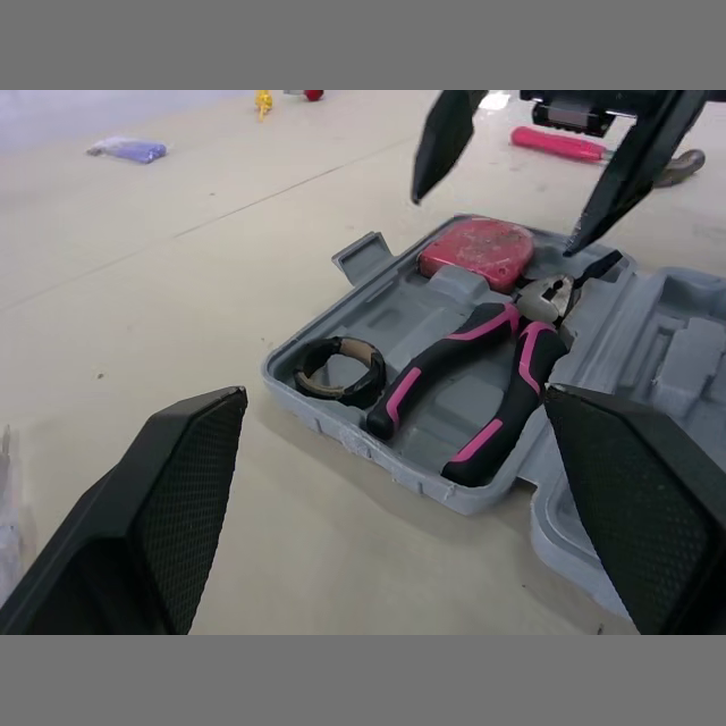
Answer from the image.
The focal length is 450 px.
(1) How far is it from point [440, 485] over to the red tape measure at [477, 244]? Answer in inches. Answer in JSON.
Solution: {"value_in": 6.9}
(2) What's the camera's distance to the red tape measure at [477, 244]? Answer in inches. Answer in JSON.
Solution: {"value_in": 11.0}
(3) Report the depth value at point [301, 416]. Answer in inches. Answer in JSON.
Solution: {"value_in": 7.7}
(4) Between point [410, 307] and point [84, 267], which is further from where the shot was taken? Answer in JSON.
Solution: {"value": "point [84, 267]"}
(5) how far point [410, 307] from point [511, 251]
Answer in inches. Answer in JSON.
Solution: {"value_in": 3.0}
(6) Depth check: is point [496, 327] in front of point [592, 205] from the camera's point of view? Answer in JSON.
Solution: {"value": false}
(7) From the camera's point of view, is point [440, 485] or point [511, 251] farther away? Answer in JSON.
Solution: {"value": "point [511, 251]"}
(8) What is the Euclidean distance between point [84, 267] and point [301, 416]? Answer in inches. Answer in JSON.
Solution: {"value_in": 8.8}
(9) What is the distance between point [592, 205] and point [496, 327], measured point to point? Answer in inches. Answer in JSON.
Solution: {"value_in": 2.7}
